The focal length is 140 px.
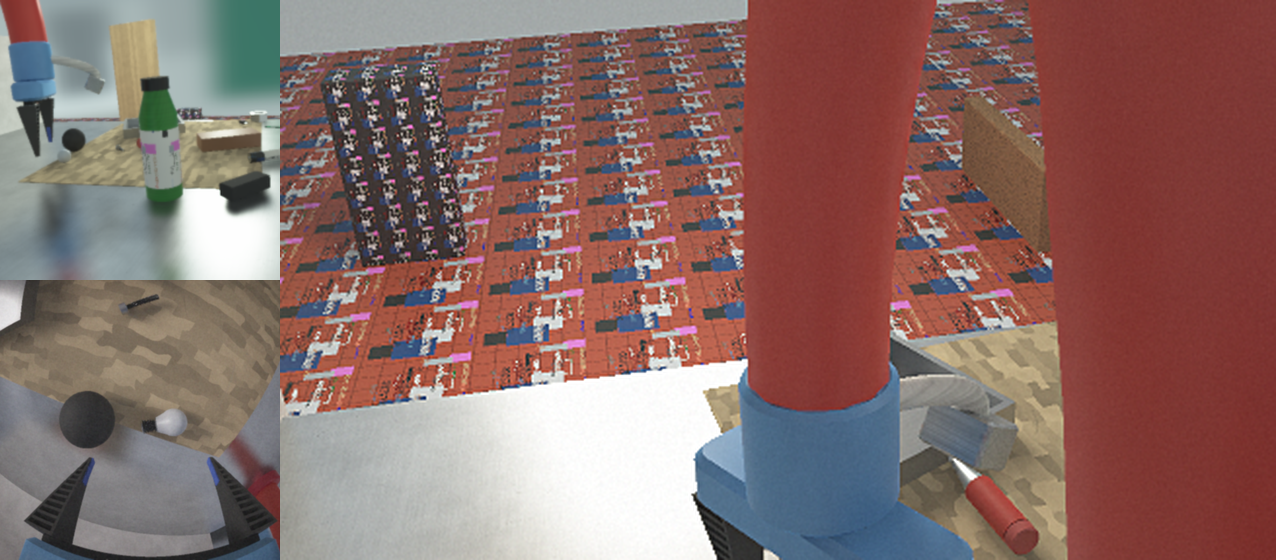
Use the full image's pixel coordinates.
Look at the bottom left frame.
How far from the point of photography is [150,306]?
7.6 cm

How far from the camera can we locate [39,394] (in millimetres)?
112

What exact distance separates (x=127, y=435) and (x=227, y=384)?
4.11 inches

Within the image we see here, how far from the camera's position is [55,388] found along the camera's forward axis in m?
0.108

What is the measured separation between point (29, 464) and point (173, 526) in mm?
359

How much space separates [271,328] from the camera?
6.7cm

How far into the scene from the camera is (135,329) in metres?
0.085

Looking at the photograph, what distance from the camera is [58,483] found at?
0.188 m

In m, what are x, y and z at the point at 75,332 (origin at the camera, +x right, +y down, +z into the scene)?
(-0.052, -0.069, 0.085)

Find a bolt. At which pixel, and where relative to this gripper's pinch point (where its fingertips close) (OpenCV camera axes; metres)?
(125, 308), offset (-0.020, -0.111, -0.045)

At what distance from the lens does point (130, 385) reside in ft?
0.350

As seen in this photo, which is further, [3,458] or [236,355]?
[3,458]

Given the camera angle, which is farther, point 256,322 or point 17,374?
point 17,374

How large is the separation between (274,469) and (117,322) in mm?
352

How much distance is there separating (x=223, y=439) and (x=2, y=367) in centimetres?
26.6

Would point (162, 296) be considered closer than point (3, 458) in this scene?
Yes

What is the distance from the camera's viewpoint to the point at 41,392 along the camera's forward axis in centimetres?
11.0

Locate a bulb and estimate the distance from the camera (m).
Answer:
(166,423), 0.101 m

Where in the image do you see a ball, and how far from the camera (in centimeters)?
(87,419), 7.9 centimeters

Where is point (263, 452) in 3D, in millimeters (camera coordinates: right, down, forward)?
(185, 50, 145)
